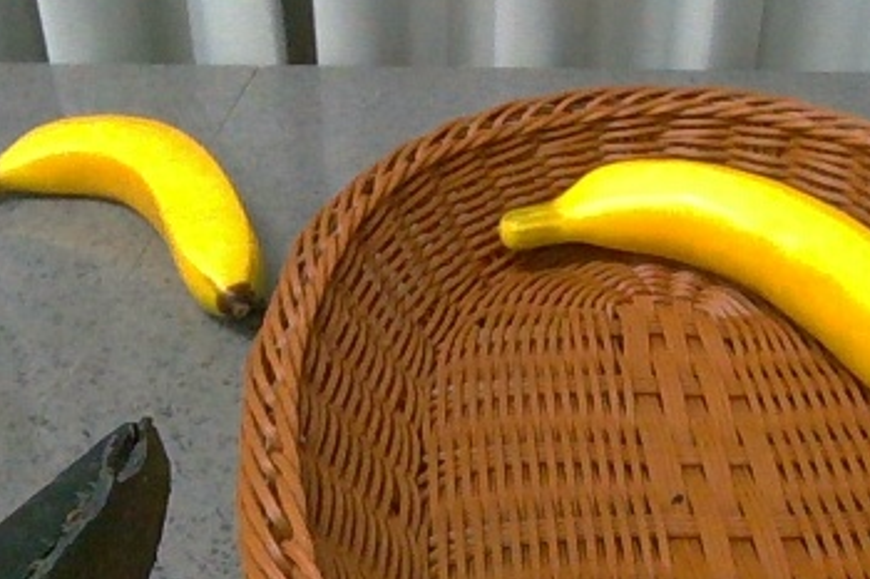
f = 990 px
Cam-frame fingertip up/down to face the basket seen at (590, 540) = Down.
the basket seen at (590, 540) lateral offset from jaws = 2.9 cm right.
